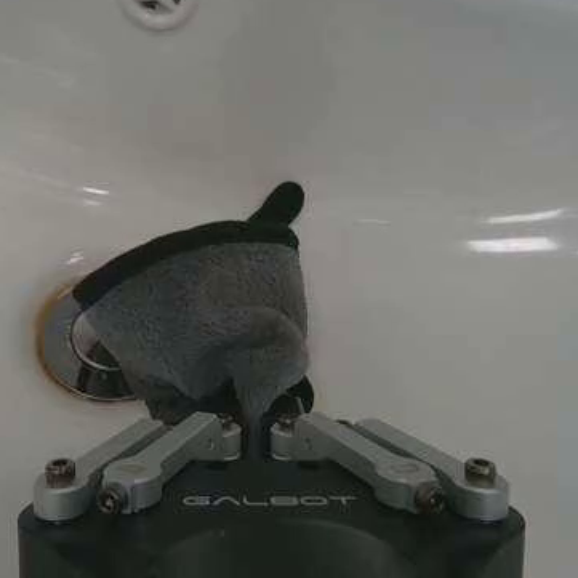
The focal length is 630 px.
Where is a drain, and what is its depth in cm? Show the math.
Pixel: (76, 361)
Opposite edges: (45, 302), (99, 400)
Apparent size = sqrt((99 - 45)^2 + (400 - 302)^2) = 112 px
Actual size ≈ 4.6 cm
Depth = focal length * actual size / apparent size = 630 * 4.6 / 112 = 25.9 cm
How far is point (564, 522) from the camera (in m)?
0.25
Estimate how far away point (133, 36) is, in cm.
23.5
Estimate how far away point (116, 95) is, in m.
0.25
